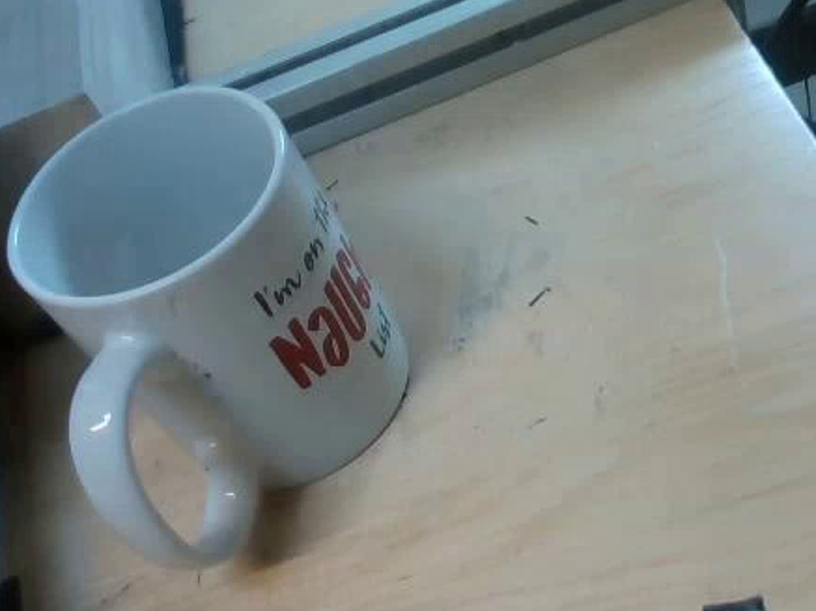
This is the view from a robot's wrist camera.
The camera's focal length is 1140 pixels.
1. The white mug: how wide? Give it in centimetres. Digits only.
8.8
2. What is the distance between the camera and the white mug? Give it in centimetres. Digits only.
36.1
